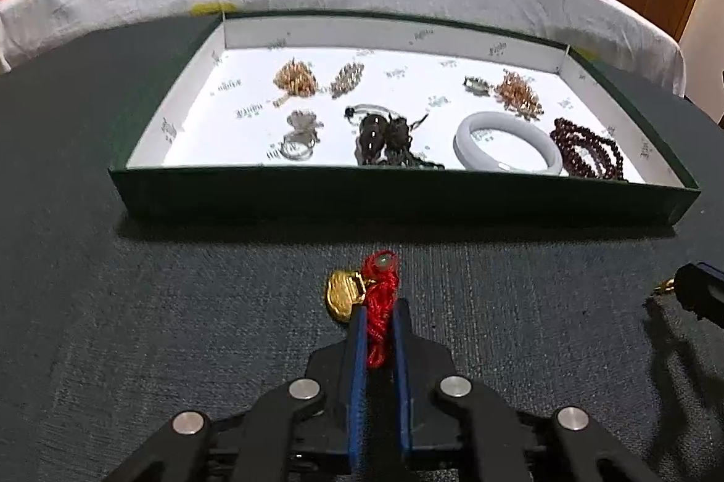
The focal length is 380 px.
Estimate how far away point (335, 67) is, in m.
0.27
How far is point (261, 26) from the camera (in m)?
0.28
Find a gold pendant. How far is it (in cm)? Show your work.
Pixel: (346, 286)
Edges: (325, 294), (364, 298)
Size in pixels = sqrt((364 - 325)**2 + (298 - 294)**2) = 39 px
True size ~ 1.5 cm
Depth = focal length * true size / size in pixels = 380 * 1.5 / 39 = 14.6 cm
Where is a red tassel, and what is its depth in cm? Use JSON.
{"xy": [380, 269], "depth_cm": 14.9}
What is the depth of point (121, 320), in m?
0.12
